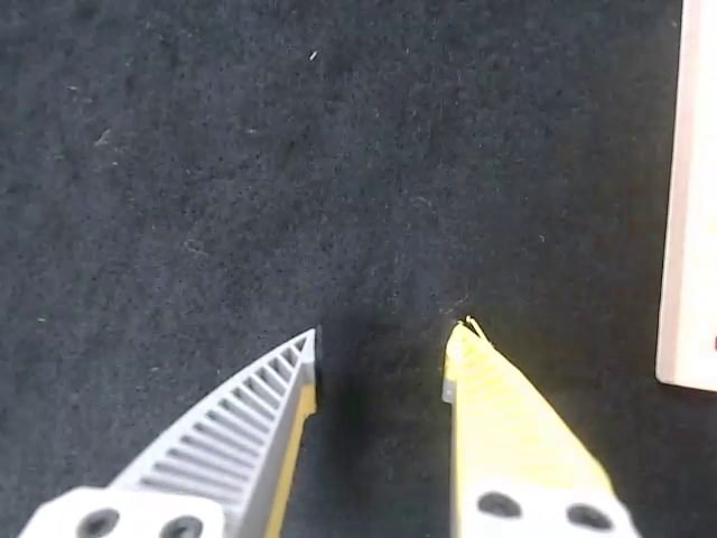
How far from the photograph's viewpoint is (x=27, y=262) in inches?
5.50

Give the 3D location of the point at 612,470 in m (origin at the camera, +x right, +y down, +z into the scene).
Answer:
(0.069, 0.054, 0.133)

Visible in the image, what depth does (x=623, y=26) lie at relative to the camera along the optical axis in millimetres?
147

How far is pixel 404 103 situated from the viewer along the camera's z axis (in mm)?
144

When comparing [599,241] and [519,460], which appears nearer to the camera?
[519,460]

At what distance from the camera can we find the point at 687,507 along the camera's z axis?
5.22 inches

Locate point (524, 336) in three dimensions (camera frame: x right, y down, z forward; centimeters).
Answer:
(4.8, 2.0, 13.7)

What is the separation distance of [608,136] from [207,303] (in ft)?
0.395

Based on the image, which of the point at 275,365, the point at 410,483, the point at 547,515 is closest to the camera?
the point at 547,515

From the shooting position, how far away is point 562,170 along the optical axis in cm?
14.2

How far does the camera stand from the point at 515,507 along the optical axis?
2.85 inches

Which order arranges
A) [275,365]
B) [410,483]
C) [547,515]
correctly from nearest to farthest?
[547,515] → [275,365] → [410,483]

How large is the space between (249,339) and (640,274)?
4.22 inches

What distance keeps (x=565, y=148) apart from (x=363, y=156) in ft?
0.185

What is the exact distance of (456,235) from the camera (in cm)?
14.0

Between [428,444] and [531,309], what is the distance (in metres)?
0.045

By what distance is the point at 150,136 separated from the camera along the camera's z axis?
0.143m

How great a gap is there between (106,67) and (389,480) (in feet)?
0.452

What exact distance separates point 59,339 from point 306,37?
0.107 m

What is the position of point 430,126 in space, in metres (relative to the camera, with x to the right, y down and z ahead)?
(0.024, -0.038, 0.143)

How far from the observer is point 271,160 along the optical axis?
142 millimetres

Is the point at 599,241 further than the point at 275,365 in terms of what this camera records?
Yes

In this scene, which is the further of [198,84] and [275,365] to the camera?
[198,84]
